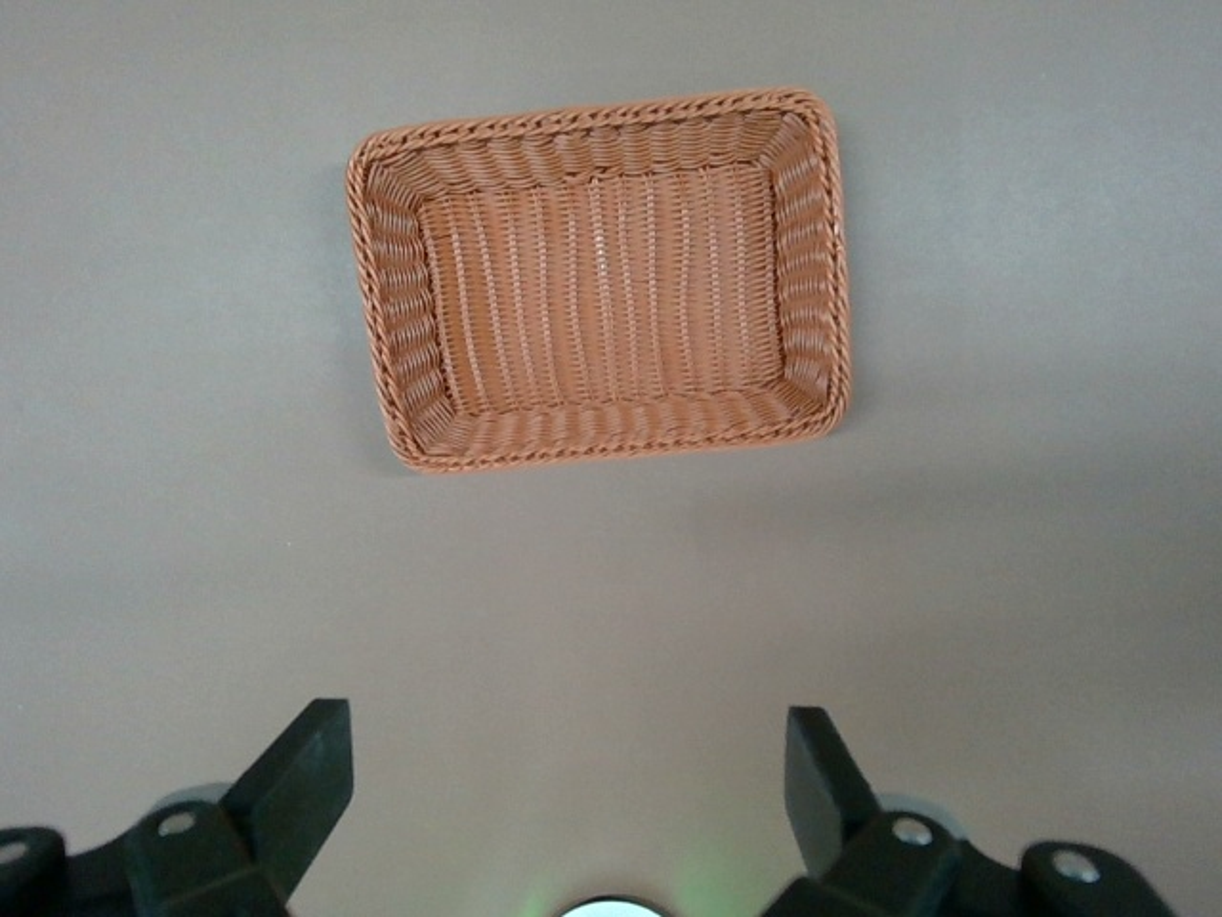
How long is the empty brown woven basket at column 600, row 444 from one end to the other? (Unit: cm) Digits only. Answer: 34.7
